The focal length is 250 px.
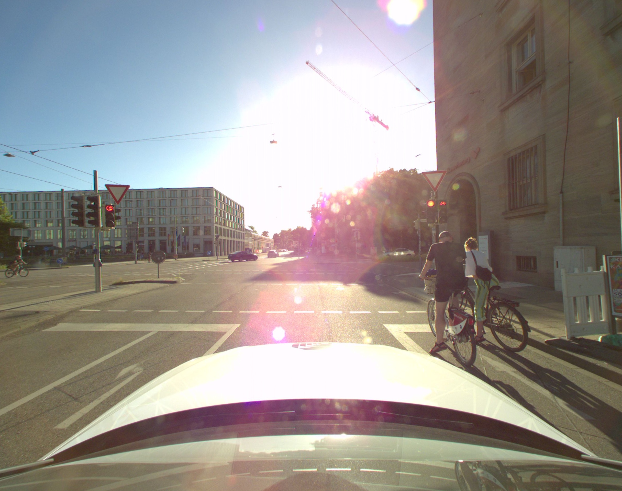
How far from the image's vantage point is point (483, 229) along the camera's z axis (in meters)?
10.8

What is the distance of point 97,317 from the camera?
5827 millimetres

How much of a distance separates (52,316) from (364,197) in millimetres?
40915

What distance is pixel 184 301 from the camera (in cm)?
753

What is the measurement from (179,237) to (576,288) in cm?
8484

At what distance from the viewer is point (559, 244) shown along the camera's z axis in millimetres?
7516

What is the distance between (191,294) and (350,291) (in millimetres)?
5738

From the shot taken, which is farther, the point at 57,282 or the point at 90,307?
the point at 57,282

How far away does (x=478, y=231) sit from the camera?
11092 mm

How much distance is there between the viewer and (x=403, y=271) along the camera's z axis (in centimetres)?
1651

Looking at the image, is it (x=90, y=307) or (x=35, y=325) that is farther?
(x=90, y=307)

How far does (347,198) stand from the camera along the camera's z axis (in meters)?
44.3

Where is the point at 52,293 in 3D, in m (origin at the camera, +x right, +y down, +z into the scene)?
(-10.29, 1.88, 9.74)

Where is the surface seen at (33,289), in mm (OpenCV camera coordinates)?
(-12196, 1917, 10736)

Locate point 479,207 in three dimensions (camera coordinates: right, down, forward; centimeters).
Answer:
(742, -164, 1103)

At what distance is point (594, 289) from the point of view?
3732mm

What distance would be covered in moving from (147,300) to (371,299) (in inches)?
275

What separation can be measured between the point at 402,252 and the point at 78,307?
3175 cm

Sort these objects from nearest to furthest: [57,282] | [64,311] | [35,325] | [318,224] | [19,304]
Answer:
[35,325]
[64,311]
[19,304]
[57,282]
[318,224]

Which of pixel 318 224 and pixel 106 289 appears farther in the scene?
pixel 318 224

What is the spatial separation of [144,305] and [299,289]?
5.09 m

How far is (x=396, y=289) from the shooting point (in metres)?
9.60

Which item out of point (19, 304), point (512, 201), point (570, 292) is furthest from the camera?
point (512, 201)
